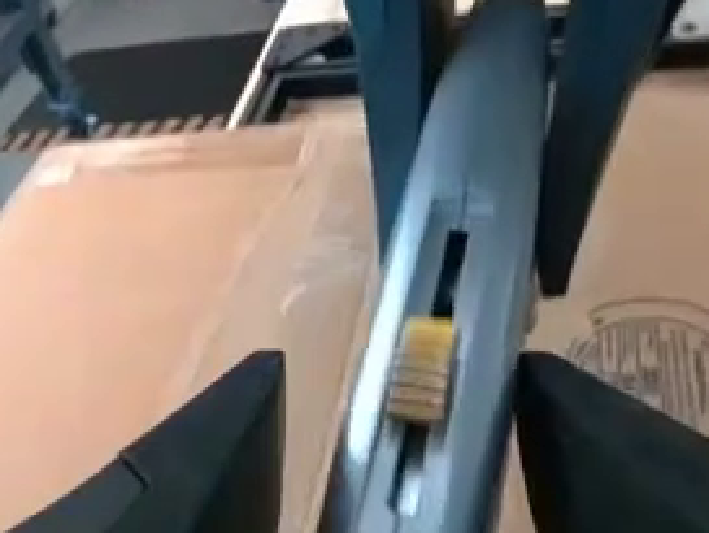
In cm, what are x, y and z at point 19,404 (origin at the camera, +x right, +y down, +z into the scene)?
(-9.8, 4.0, 24.4)

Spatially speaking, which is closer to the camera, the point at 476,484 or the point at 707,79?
the point at 476,484

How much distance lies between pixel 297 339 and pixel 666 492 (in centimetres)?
17.4

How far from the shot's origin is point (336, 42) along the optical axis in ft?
2.172

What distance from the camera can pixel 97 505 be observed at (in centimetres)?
6.5

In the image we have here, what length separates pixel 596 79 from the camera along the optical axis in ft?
0.434

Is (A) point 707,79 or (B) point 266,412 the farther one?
(A) point 707,79

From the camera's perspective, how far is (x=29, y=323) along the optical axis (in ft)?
0.881

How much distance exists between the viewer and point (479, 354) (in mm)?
103

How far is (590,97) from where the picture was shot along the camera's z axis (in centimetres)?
13.3

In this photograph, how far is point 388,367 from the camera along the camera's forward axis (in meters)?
0.101

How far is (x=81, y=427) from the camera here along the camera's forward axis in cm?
23.3

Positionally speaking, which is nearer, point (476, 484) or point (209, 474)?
point (209, 474)

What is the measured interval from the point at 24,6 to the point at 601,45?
6.467ft

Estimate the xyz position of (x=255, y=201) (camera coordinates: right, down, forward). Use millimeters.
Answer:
(-34, -22, 289)

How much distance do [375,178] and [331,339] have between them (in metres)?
0.097

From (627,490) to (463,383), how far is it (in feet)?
0.090
